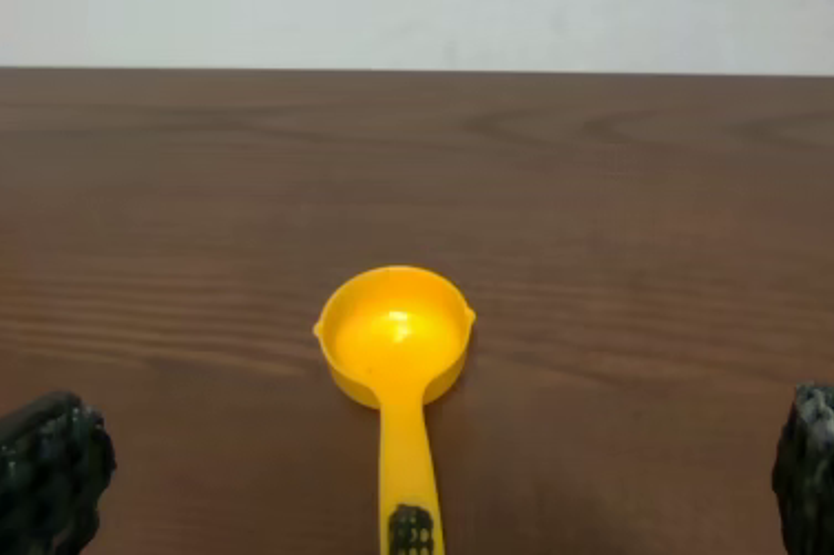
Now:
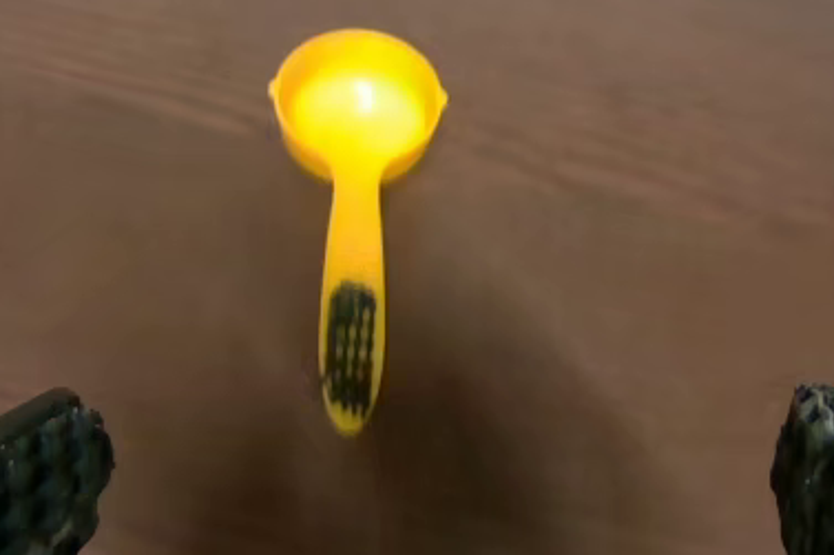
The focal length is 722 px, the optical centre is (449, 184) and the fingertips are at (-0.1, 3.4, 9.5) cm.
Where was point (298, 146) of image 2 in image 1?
[346, 380]
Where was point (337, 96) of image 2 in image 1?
[375, 329]
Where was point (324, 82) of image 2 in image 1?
[362, 319]
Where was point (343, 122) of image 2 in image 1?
[384, 352]
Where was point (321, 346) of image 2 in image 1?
out of view
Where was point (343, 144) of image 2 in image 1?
[386, 372]
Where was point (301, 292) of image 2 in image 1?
[360, 520]
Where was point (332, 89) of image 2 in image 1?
[371, 323]
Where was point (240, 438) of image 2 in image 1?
out of view
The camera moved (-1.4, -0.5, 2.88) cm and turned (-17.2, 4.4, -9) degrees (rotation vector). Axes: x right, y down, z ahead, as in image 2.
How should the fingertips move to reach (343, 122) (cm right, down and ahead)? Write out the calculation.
Match in image 1: (384, 352)
Lens distortion: small
With the camera's turn undone = (384, 352) rotated by (17.2, -4.4, 9) degrees = (321, 117)
Parallax in x = 321 - 343 = -22 px
Pixels from centre = 321 - 449 = -128 px
Depth = (focal length · move right - pixels from centre · move ahead) / parallax = (722 · (-1.4) - (-128) · 2.88) / (-22) = (-1010.8 - (-368.64)) / (-22) = -642.16 / (-22) = 29.2 cm
Right of the camera = (x - centre x) · depth / focal length = (343 - 449) · 29.2 / 722 = -4.3 cm
Down from the camera = (y - centre y) · depth / focal length = (122 - 184) · 29.2 / 722 = -2.5 cm
Offset = (right, down, depth) - fingertips = (-4.3, -2.5, 29.2) - (-0.1, 3.4, 9.5) = (-4.2, -5.9, 19.7) cm
Between the fingers? no
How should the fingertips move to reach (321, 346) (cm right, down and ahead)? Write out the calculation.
Match in image 1: out of view, so can't triangulate
Depth by eye ≈ 22.7 cm
Right of the camera = (x - centre x) · depth / focal length = (321 - 449) · 22.7 / 722 = -4.0 cm
Down from the camera = (y - centre y) · depth / focal length = (346 - 184) · 22.7 / 722 = 5.1 cm
Offset = (right, down, depth) - fingertips = (-4.0, 5.1, 22.7) - (-0.1, 3.4, 9.5) = (-3.9, 1.7, 13.2) cm
Between the fingers? no
